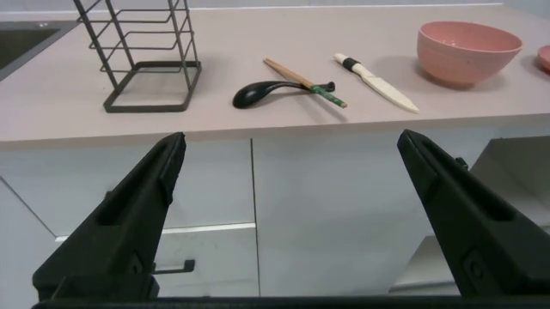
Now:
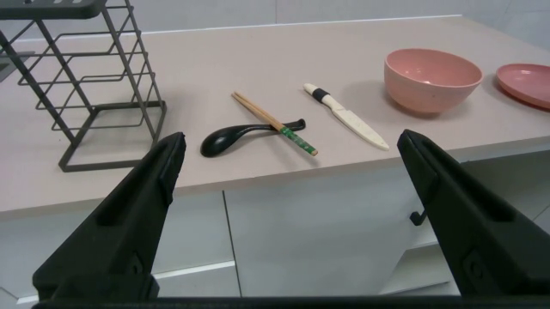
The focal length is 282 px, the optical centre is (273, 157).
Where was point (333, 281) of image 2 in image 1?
[351, 260]
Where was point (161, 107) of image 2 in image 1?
[196, 67]
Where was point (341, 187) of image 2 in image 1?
[367, 150]
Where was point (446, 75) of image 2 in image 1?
[482, 48]
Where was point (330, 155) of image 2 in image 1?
[359, 113]
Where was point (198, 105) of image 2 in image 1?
[232, 67]
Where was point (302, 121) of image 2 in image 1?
[332, 84]
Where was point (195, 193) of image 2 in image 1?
[225, 138]
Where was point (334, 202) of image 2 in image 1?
[358, 167]
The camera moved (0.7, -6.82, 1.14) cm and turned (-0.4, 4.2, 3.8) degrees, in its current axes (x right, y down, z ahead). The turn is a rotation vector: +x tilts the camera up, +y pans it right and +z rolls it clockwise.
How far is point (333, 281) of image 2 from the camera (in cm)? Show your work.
In image 1: (351, 260)
Lens distortion: small
Without the rotation = (351, 260) rotated by (0.4, -4.2, -3.8) degrees = (335, 251)
Shift in y = 251 - 281 = -30 px
Pixels from centre = 251 - 157 = 94 px
Depth = (focal length * move down - pixels from centre * move ahead) / shift = (282 * (-6.82) - 94 * 1.14) / (-30) = (-1923.24 - 107.16) / (-30) = -2030.4 / (-30) = 67.7 cm
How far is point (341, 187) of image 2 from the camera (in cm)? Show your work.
In image 1: (367, 150)
Lens distortion: small
Without the rotation = (367, 150) rotated by (0.4, -4.2, -3.8) degrees = (344, 143)
Shift in y = 143 - 187 = -44 px
Pixels from centre = 143 - 157 = -14 px
Depth = (focal length * move down - pixels from centre * move ahead) / shift = (282 * (-6.82) - (-14) * 1.14) / (-44) = (-1923.24 - (-15.96)) / (-44) = -1907.28 / (-44) = 43.3 cm
